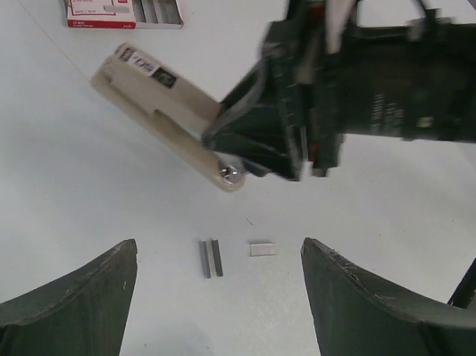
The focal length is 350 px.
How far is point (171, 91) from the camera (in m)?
0.245
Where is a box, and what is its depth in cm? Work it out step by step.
Position in the image: (90, 8)
Edges: (65, 7), (180, 11)
Size in pixels = √((180 - 65)² + (11 - 7)²) = 115 px
Real size ≈ 12.2 cm
Distance = focal length · real size / size in pixels = 350 · 12.2 / 115 = 37.1 cm
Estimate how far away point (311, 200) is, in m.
0.397
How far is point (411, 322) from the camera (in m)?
0.063
